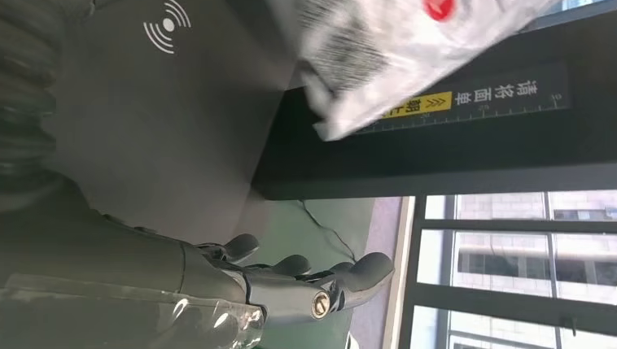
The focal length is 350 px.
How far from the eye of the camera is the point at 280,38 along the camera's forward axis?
0.419m

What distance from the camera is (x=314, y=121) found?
364 mm

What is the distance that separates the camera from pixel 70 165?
225mm

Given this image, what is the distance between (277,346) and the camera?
423mm

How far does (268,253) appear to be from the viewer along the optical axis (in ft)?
1.350
